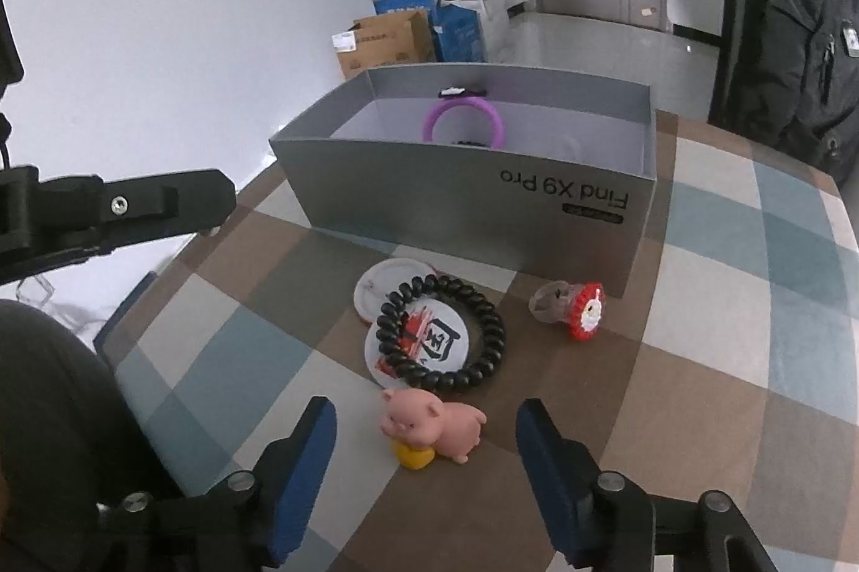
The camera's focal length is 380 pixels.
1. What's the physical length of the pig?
3.5 cm
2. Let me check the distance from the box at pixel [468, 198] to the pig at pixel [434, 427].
8.9 cm
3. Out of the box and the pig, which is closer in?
the pig
